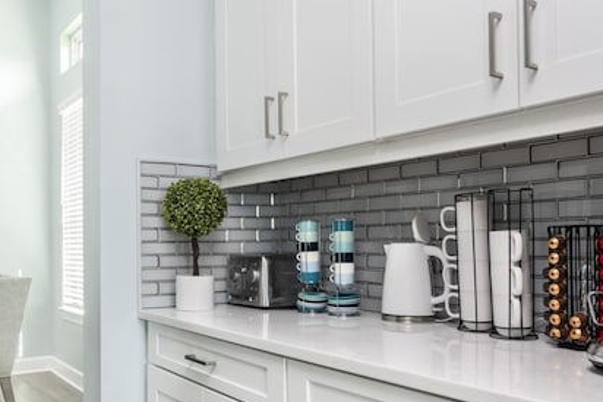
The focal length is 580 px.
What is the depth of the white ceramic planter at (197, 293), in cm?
199.1
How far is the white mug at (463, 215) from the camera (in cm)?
141.9
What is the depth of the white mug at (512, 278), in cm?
132.3
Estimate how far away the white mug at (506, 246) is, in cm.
132.8
